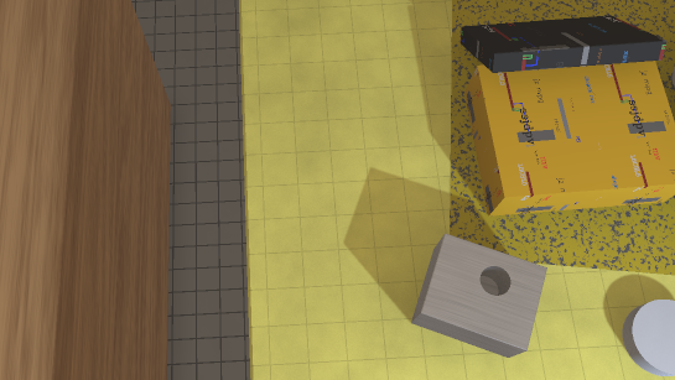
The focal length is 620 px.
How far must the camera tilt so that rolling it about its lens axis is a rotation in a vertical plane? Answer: 68 deg
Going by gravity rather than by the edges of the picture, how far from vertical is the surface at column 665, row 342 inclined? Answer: 90 deg
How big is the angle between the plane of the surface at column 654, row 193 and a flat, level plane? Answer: 90 deg
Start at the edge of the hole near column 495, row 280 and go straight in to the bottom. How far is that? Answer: 1.0 inches
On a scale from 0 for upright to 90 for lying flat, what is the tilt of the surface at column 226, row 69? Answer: 90 deg
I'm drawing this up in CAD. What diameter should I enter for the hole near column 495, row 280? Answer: 0.7 inches
